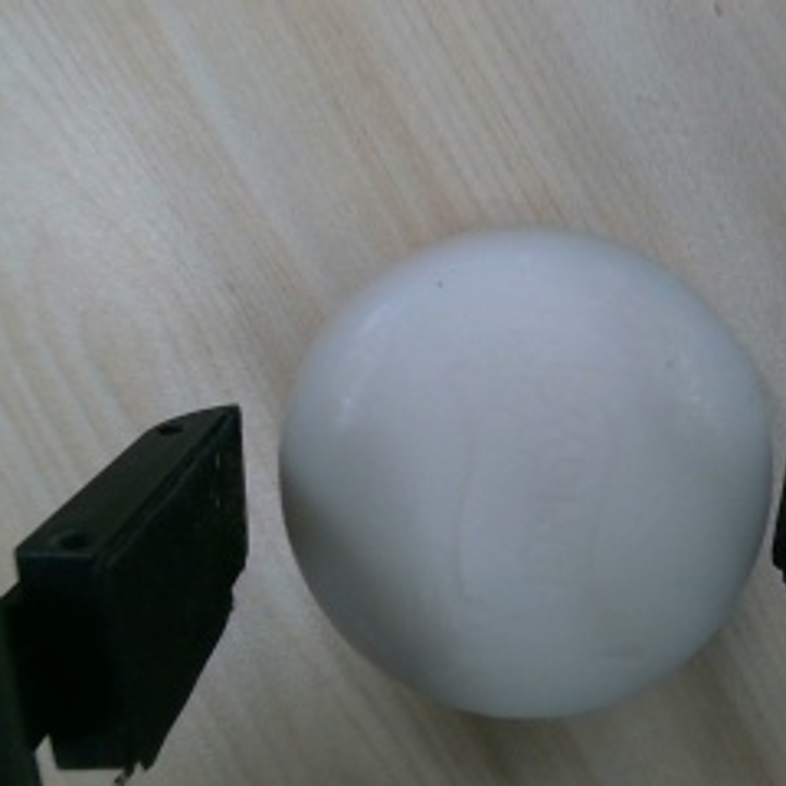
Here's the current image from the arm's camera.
Grasp planning: width of the round white soap at pixel (525, 456)? In cm, please. Leave out the unit.
=> 6.3
How far from the camera would you say the round white soap at pixel (525, 456) is? In cm, please. Leave out the unit.
=> 8.9
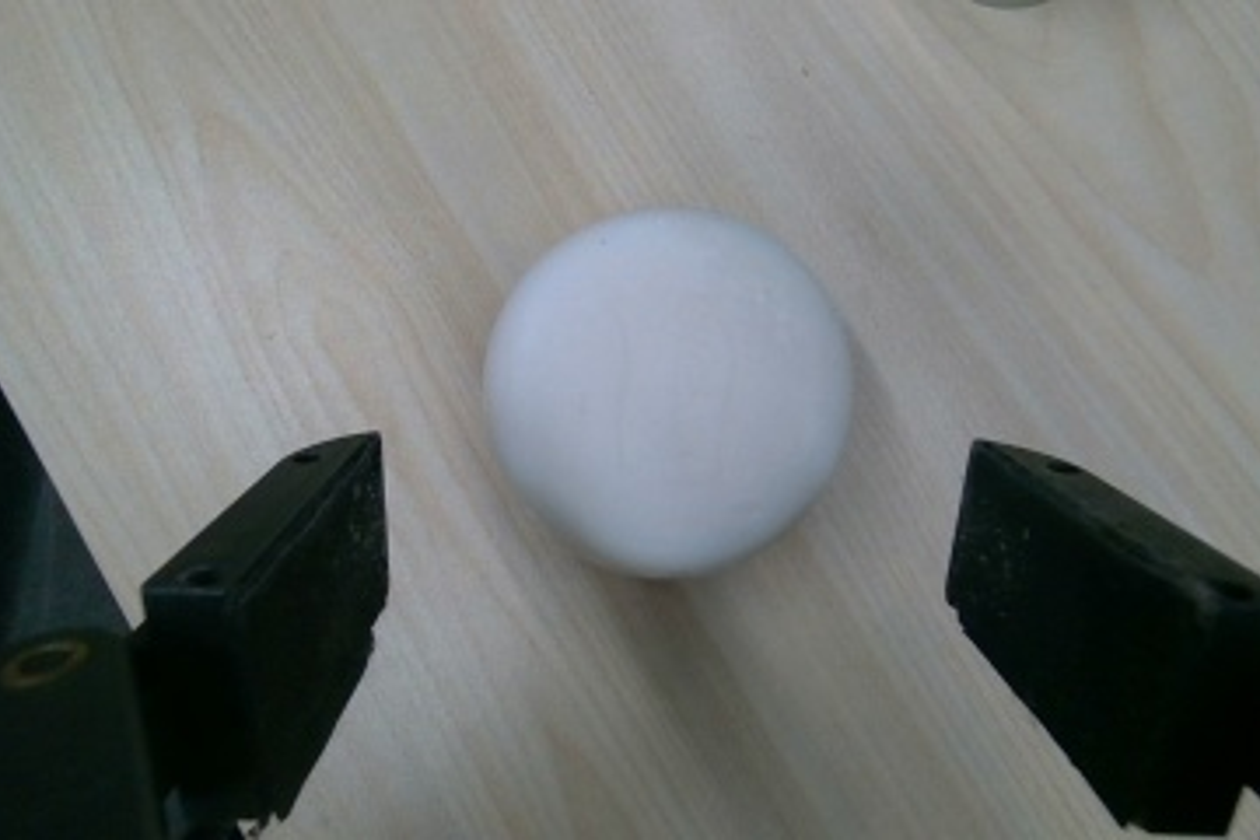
How far from the camera would you say the round white soap at pixel (670, 365) is? In cm, please. Leave out the unit.
=> 12.8
